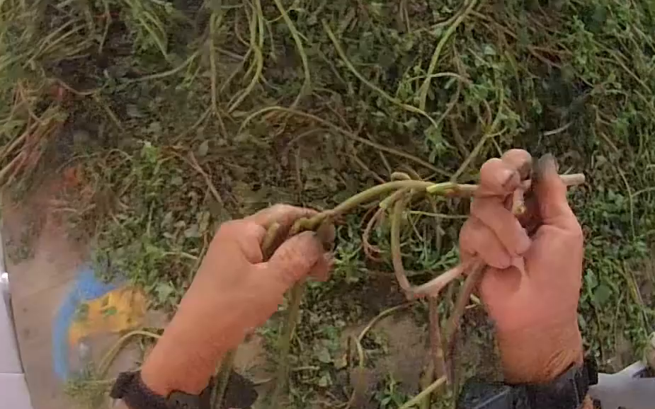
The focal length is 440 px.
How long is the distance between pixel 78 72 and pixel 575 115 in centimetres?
58.4

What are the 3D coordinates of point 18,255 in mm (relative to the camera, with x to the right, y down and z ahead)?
(-372, 51, 429)

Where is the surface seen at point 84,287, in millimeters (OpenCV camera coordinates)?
(-265, 87, 418)

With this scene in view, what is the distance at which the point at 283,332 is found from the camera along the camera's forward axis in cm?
39.7

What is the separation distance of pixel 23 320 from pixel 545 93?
679 millimetres

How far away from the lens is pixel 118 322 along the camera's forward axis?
40.3cm

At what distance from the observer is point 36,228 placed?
1.453ft

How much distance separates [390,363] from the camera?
15.34 inches

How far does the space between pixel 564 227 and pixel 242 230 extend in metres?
0.20

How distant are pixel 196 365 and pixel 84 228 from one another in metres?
0.28

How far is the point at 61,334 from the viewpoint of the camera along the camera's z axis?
0.40 meters

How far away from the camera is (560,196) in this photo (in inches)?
9.84

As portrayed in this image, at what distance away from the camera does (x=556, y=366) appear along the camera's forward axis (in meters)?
0.23

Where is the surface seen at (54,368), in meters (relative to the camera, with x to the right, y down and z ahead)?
(-0.299, 0.177, 0.387)

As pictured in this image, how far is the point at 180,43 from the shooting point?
1.485 ft

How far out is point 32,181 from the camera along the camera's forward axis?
0.46 meters
